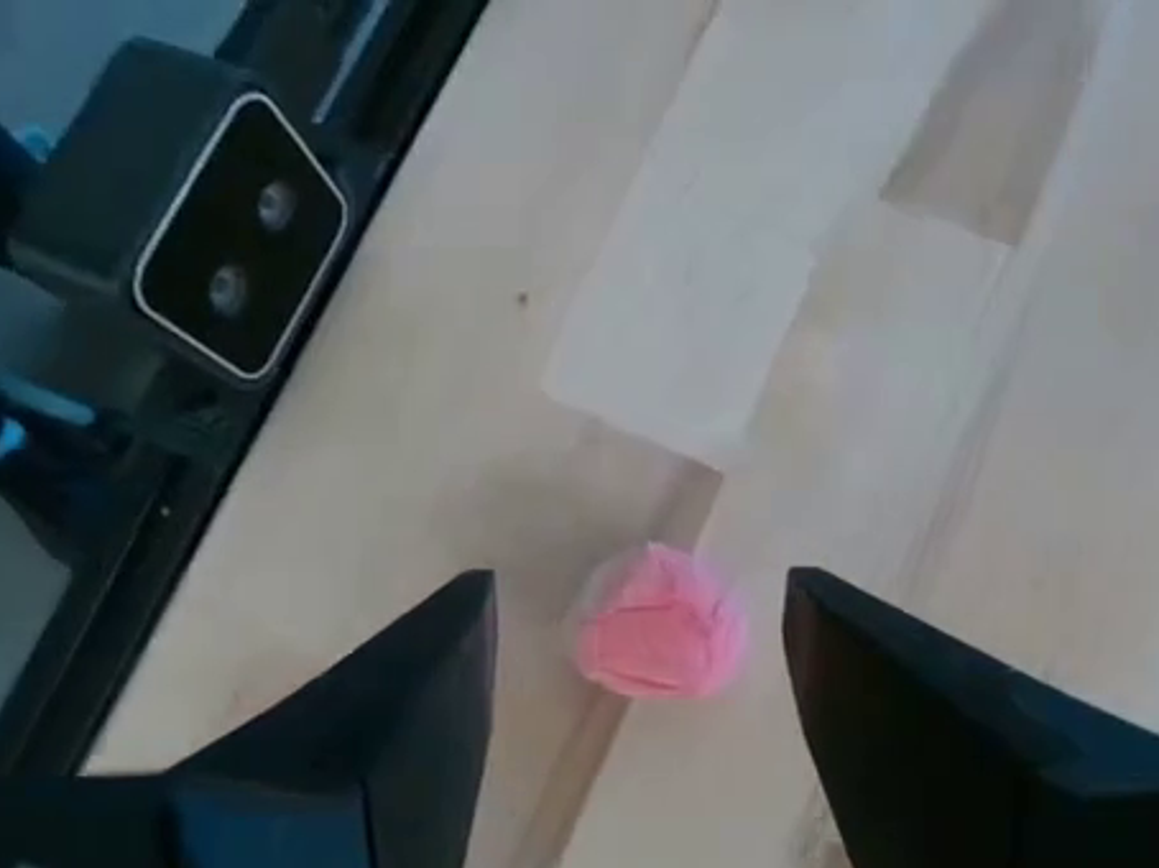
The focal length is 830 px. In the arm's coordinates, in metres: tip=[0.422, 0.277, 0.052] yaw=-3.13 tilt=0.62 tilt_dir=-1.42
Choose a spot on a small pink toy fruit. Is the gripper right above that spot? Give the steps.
Small pink toy fruit: at (659, 621)
Going straight down, the gripper lands at: (648, 621)
Error right in the picture ≈ 0.002 m
Error up in the picture ≈ 0.000 m
Picture right, in the arm's axes = (cos(yaw), sin(yaw)) = (cos(-3.13), sin(-3.13)) = (-1.000, -0.012)
Picture up, in the arm's axes = (-sin(yaw), cos(yaw)) = (0.012, -1.000)
Move = error right × picture right + error up × picture up = 0.002 × (-1.000, -0.012) + 0.000 × (0.012, -1.000) = (-0.002, 0.000) m
New position = tip + move = (0.422, 0.277) + (-0.002, 0.000) = (0.420, 0.277) m
Length of the move = √((-0.002)² + 0.000²) = 0.002 m
Lined up (within 0.02 m)? 0.002 < 0.02, so yes
